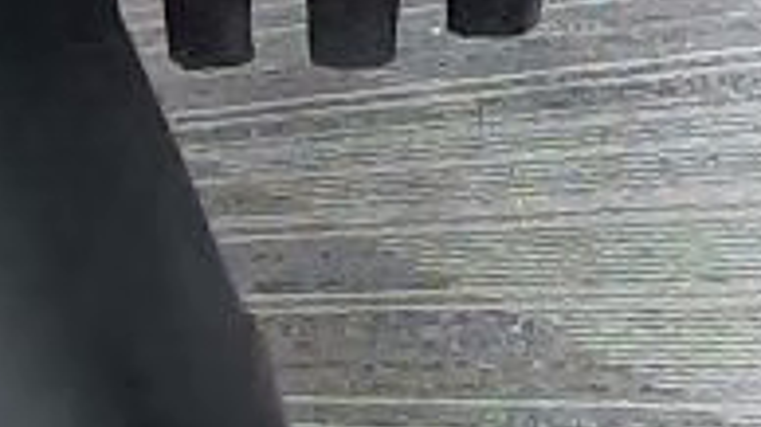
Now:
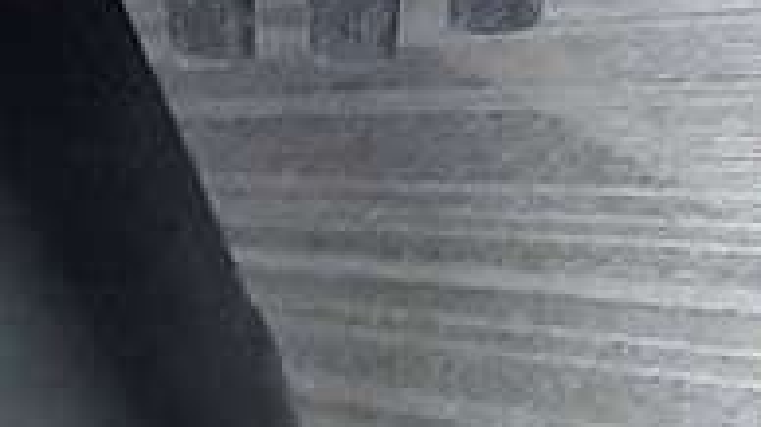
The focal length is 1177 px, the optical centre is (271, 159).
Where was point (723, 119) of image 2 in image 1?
[658, 302]
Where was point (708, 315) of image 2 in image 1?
out of view
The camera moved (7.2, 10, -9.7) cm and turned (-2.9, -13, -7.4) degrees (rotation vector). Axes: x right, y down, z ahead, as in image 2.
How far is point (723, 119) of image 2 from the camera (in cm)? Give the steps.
In image 1: (658, 302)
Lens distortion: small
Corrected for the turn = (658, 302) rotated by (2.9, 13, 7.4) degrees = (958, 326)
Shift in x = 958 − 723 = 235 px
Pixels from centre = 958 − 271 = 687 px
Depth = (focal length × move right − pixels from centre × move ahead) / shift = (1177 × 7.2 − 687 × (-9.7)) / 235 = (8474.4 − (-6663.9)) / 235 = 15138.3 / 235 = 64.4 cm
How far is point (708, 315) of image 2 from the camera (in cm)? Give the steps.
In image 1: out of view, so can't triangulate
Estimated depth ≈ 64.7 cm
